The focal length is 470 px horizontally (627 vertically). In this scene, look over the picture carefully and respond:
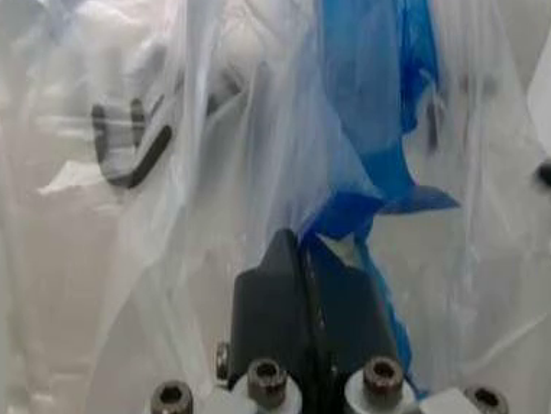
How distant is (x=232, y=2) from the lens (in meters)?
0.208

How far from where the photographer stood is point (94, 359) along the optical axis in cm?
22.8

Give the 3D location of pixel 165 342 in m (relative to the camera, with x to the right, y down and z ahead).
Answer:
(-0.054, 0.050, 0.225)

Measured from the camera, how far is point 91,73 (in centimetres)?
21.0

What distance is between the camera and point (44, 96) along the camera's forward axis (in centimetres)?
21.1

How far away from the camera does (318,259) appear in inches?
4.97

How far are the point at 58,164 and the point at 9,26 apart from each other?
48 mm

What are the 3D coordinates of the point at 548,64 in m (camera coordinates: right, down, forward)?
(0.185, -0.072, 0.329)

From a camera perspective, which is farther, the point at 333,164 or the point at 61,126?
the point at 61,126

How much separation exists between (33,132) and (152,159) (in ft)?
0.183

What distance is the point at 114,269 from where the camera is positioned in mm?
221

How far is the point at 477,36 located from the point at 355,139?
0.181 m

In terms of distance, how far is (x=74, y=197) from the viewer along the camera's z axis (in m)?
0.218

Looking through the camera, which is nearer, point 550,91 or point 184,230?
point 184,230

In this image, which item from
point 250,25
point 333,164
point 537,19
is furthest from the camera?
point 537,19

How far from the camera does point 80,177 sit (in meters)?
0.216

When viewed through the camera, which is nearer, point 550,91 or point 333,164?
point 333,164

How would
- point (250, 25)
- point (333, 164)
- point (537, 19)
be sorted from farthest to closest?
point (537, 19) > point (250, 25) > point (333, 164)

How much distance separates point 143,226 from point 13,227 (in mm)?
69

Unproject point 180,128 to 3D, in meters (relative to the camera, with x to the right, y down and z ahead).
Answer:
(-0.044, -0.027, 0.216)

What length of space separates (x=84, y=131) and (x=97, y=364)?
0.284 ft

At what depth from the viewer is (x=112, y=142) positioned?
215 mm

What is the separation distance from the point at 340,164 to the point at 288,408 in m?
0.060
